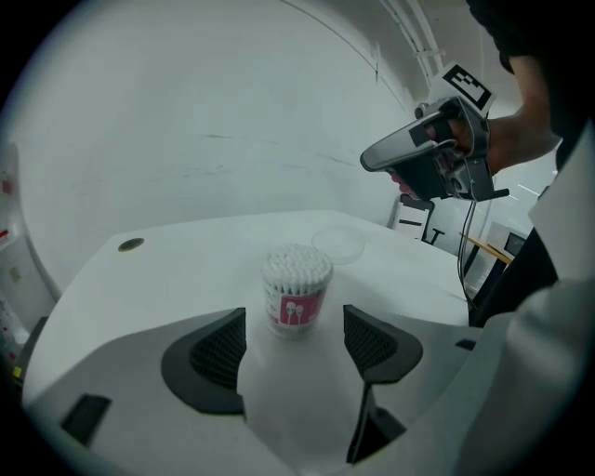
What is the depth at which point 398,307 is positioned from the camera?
17.3 cm

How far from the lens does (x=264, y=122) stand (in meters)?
0.540

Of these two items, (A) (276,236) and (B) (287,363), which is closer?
(B) (287,363)

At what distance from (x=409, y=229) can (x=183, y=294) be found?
1233 millimetres

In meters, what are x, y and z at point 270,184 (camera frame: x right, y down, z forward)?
(-0.137, -0.279, 0.685)

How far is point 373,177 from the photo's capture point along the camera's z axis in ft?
3.938

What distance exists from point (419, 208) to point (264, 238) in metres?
1.096

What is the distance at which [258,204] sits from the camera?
27.31 inches

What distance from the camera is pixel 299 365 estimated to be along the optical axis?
0.332 ft

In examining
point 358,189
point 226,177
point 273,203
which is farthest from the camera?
point 358,189

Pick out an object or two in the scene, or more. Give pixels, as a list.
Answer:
- clear lid [337, 244]
- uncapped cotton swab container [297, 296]

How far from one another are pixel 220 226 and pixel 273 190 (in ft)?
1.380

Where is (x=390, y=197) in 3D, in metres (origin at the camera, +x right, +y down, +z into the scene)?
(1.209, -0.540, 1.594)

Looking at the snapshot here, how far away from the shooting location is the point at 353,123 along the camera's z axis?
82.4 centimetres

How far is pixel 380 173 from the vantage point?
1261 mm

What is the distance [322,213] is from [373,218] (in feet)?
3.802

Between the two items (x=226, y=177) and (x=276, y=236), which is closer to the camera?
(x=276, y=236)

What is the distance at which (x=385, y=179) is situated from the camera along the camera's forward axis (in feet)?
4.474
